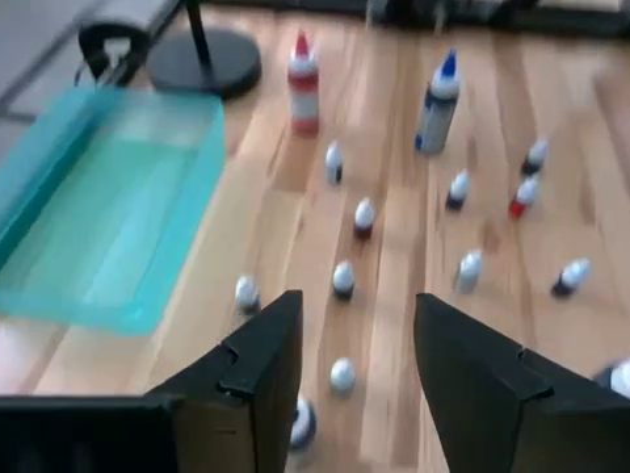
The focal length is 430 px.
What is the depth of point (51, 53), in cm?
213.8
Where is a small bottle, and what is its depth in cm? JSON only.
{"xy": [445, 86], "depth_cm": 43.1}
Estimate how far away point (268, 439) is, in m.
0.067
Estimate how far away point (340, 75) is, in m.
0.593
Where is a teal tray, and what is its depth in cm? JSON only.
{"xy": [63, 245], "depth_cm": 42.9}
